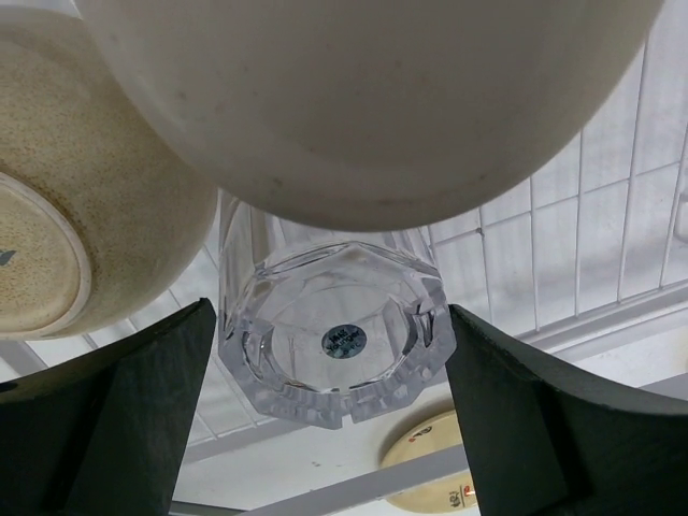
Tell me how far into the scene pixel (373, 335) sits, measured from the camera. 4.6 in
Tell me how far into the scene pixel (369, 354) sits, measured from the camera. 4.7 in
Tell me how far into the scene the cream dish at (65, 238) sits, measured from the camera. 4.5 in
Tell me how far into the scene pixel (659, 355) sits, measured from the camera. 14.0 in
